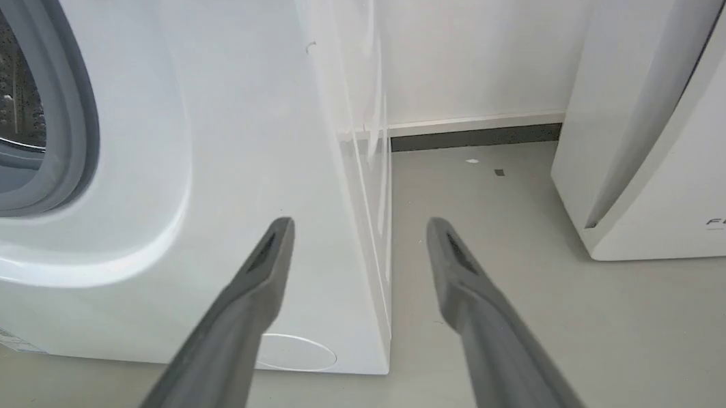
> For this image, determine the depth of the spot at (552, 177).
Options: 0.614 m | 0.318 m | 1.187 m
0.614 m
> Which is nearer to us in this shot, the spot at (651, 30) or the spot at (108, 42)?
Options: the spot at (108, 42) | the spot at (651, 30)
the spot at (108, 42)
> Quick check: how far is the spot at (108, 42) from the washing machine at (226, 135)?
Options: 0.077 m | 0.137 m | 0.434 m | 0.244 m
0.077 m
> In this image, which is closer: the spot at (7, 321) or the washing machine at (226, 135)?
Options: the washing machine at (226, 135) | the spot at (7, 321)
the washing machine at (226, 135)
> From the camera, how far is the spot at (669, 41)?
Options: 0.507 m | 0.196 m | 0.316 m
0.316 m
